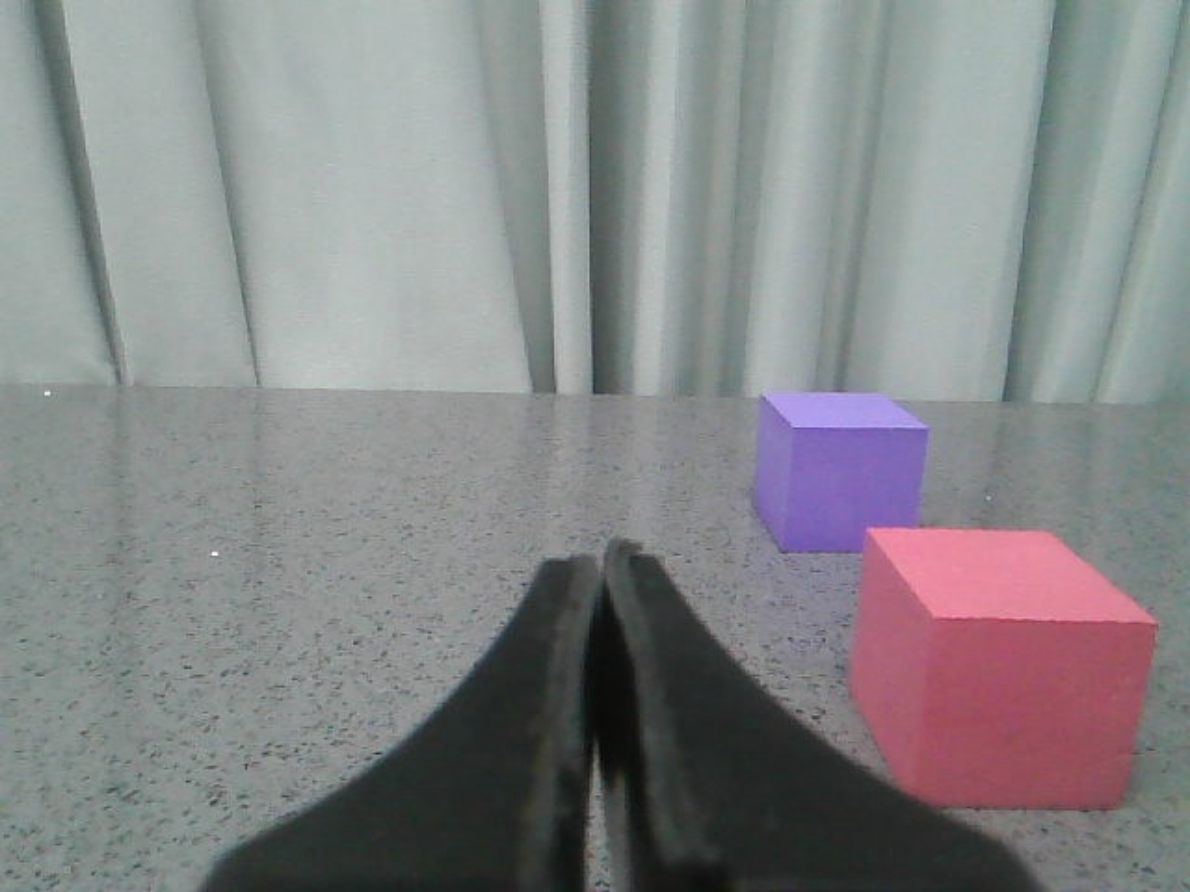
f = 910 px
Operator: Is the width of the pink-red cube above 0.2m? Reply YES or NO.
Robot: NO.
